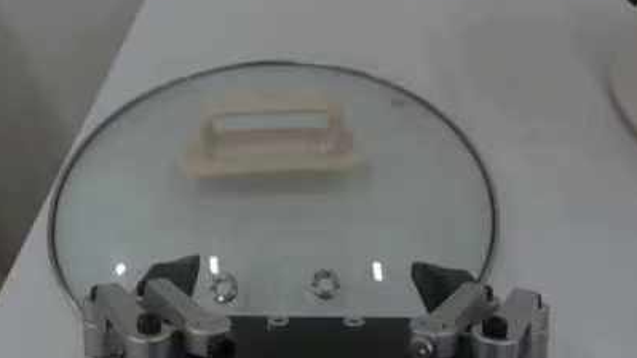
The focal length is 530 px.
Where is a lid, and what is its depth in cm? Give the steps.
Location: (363, 200)
Opposite edges: (58, 189), (490, 189)
Size in pixels = 490 - 58 = 432 px
Physical size ≈ 28.1 cm
Distance = focal length · physical size / size in pixels = 530 · 28.1 / 432 = 34.5 cm
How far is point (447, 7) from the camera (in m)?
0.54
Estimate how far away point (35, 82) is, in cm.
72.9
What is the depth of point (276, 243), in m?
0.31
